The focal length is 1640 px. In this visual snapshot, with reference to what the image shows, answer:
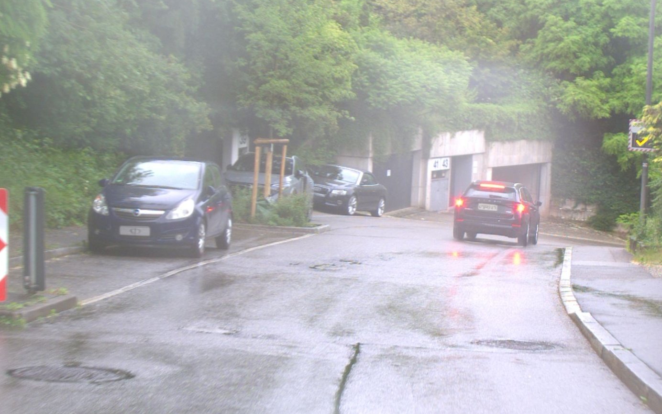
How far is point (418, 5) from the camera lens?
64905 millimetres

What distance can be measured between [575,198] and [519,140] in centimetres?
562

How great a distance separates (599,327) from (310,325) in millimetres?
2713

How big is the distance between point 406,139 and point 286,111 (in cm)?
2320

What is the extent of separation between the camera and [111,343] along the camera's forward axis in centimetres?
1456

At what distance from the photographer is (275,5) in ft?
113

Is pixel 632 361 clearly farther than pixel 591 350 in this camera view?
No

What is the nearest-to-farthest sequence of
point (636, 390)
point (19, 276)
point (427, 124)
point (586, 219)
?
point (636, 390)
point (19, 276)
point (427, 124)
point (586, 219)

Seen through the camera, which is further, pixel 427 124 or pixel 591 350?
pixel 427 124

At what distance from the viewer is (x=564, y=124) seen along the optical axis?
2743 inches

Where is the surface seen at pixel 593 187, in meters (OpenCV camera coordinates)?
(11.20, -0.82, 70.36)

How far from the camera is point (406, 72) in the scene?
181 feet

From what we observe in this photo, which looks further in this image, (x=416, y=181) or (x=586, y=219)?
(x=586, y=219)

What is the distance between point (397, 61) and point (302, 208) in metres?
21.4

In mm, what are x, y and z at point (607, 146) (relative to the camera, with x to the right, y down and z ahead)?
(11935, -2616, 71137)

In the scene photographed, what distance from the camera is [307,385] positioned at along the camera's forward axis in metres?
11.5

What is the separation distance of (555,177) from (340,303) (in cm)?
5342

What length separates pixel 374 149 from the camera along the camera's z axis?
184 feet

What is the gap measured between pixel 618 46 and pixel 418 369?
58997 millimetres

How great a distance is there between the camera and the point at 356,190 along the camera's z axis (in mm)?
47407

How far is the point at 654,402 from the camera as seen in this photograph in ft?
36.0

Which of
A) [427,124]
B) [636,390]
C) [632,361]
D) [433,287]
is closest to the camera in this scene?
[636,390]

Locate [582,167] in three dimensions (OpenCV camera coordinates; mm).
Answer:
(10779, -1689, 70615)
